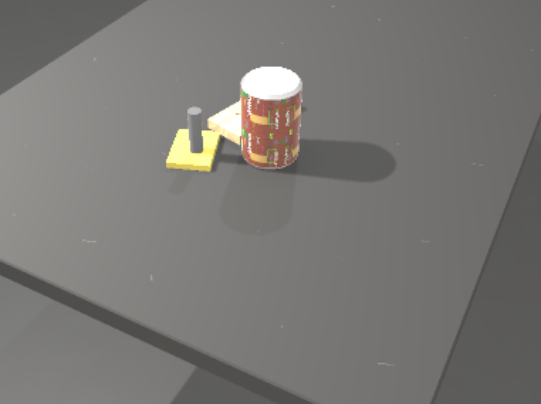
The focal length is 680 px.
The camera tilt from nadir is 49°.
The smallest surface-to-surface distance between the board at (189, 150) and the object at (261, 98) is 3.3 cm.
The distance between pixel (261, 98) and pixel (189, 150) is 13.7 cm.
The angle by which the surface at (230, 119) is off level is 0°.
